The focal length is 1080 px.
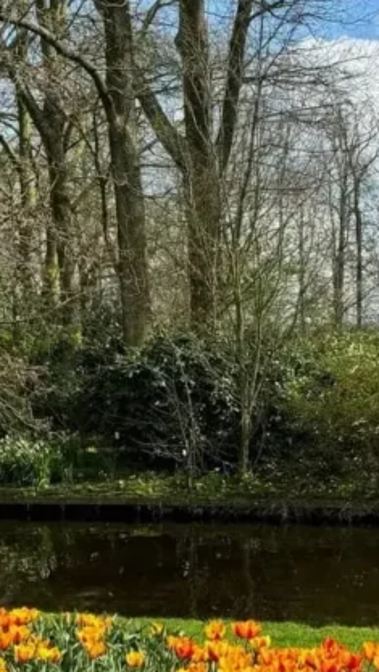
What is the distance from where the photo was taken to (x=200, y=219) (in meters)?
15.0

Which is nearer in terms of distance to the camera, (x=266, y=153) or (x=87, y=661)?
(x=87, y=661)

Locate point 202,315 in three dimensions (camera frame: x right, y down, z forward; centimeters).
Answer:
(19, -28, 1559)

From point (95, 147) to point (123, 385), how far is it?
6461mm

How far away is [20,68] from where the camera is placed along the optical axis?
43.6ft

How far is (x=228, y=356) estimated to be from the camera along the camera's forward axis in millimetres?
15149

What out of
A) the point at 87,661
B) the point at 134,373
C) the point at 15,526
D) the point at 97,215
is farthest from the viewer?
the point at 97,215

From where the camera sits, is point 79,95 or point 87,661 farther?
point 79,95

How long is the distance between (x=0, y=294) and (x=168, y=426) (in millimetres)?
3607

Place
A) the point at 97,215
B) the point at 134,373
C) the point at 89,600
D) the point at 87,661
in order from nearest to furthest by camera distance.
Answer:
the point at 87,661, the point at 89,600, the point at 134,373, the point at 97,215

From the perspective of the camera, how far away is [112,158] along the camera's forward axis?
53.3 ft

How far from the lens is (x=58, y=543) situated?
12.2 metres

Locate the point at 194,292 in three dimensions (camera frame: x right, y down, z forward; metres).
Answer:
(0.08, -0.60, 15.75)

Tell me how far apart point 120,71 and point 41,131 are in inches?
76.6

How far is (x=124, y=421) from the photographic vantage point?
1593 centimetres

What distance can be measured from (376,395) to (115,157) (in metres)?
5.14

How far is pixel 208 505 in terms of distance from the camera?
13448 mm

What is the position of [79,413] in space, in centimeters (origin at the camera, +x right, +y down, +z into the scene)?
(-167, 119, 1653)

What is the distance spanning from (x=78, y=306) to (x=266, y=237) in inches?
160

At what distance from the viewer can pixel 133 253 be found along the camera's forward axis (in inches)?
644

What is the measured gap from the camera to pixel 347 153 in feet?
79.1

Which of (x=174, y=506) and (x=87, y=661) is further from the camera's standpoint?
(x=174, y=506)

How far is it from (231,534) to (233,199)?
473 cm
